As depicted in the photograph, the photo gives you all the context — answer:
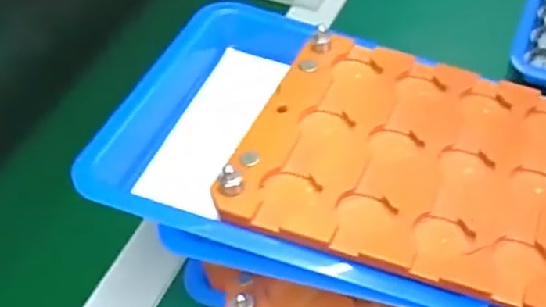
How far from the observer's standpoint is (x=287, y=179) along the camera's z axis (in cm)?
30.5

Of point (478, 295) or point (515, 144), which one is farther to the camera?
point (515, 144)

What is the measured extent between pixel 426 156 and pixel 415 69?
7.2 centimetres

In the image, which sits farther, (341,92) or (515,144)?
(341,92)

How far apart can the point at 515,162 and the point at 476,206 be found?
4.2cm

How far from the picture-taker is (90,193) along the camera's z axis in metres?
0.311

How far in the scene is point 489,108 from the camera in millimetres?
335

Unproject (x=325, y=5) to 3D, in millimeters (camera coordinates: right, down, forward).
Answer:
(50, -131, 540)

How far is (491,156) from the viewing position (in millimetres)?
306

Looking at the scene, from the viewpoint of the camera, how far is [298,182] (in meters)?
0.304

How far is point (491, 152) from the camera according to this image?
12.13 inches

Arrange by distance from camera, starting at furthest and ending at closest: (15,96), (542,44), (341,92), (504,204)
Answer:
(15,96) → (542,44) → (341,92) → (504,204)

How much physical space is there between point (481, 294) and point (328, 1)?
0.355 meters

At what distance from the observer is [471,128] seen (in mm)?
323

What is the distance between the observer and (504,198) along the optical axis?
286 millimetres

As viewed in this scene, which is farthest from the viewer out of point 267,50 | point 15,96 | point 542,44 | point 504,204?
point 15,96

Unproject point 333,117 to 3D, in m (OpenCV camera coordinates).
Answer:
(0.035, -0.020, 0.334)

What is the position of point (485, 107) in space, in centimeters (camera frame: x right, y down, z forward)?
(12.7, -2.9, 33.7)

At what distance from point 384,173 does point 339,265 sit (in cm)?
5.8

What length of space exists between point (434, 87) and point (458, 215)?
0.314ft

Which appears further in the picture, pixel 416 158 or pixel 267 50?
pixel 267 50

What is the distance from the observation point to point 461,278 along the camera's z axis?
0.844ft
